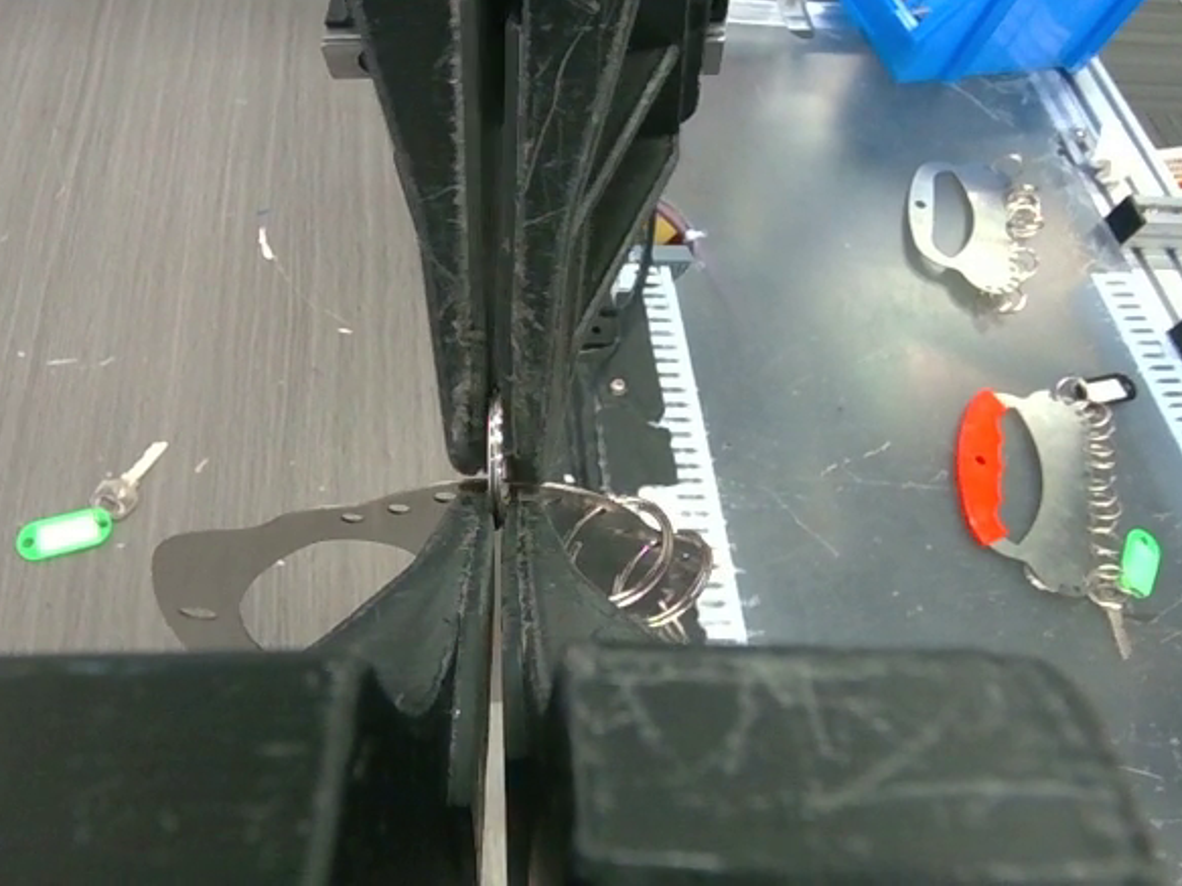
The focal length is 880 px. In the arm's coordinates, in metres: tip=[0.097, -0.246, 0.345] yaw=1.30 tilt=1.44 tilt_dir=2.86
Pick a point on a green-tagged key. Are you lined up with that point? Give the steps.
Green-tagged key: at (55, 536)
Spot straight below the gripper: (492, 509)
Error right in the picture ~ -0.215 m
Error up in the picture ~ 0.126 m, ignoring height (the point only appears below the landing spot because of the viewpoint)
Picture right, in the arm's axes = (cos(yaw), sin(yaw)) = (cos(1.30), sin(1.30)) = (0.267, 0.964)
Picture up, in the arm's axes = (-sin(yaw), cos(yaw)) = (-0.964, 0.267)
Move = error right * picture right + error up * picture up = -0.215 * (0.267, 0.964) + 0.126 * (-0.964, 0.267) = (-0.179, -0.174) m
Goal = tip + move = (0.097, -0.246) + (-0.179, -0.174) = (-0.082, -0.420) m
Distance to move = sqrt((-0.179)**2 + (-0.174)**2) = 0.250 m
Lined up (within 0.02 m)? 0.250 >= 0.02, so no
